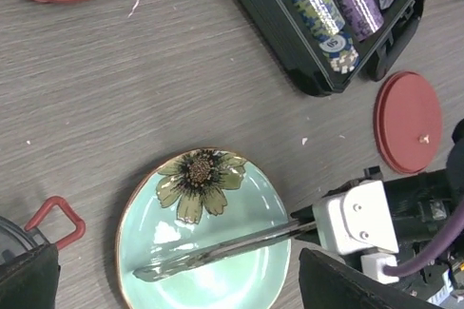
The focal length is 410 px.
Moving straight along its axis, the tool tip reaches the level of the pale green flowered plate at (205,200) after 19 centimeters.
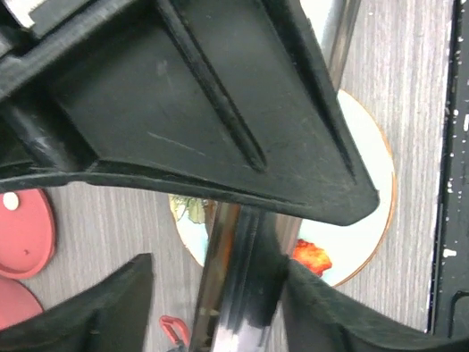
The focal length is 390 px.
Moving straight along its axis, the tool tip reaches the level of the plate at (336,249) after 11 centimeters.
